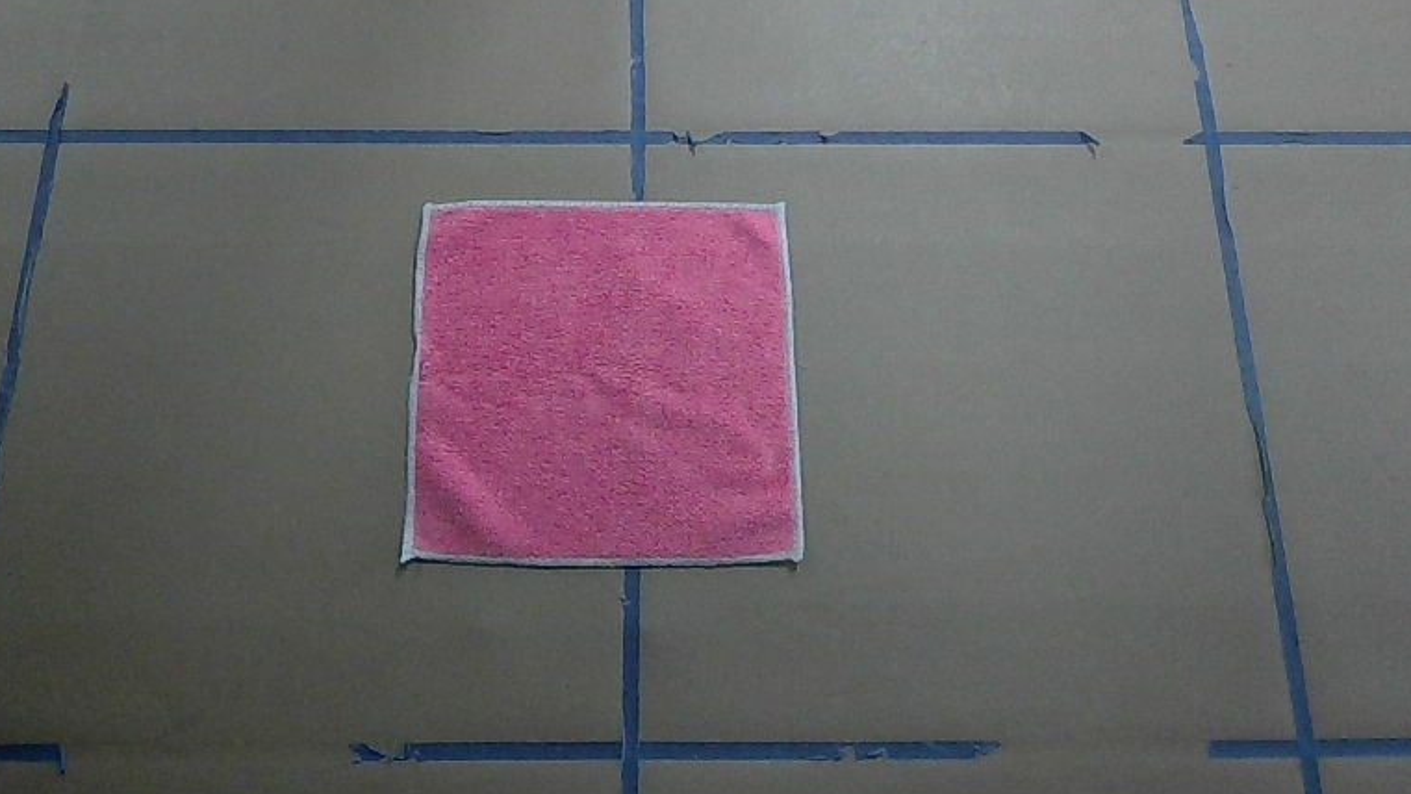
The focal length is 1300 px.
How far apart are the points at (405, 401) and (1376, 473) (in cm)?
61.7
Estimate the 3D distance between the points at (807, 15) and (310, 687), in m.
0.559
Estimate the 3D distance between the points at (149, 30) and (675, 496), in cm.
50.4
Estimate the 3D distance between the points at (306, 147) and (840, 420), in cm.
40.8
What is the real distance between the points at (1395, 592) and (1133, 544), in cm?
16.0
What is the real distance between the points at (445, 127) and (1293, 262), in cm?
58.0
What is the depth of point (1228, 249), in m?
0.868
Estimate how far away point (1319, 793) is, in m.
0.755
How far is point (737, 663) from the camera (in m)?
0.775
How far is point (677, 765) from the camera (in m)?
0.756
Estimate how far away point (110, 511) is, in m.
0.800
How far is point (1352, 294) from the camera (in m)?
0.859
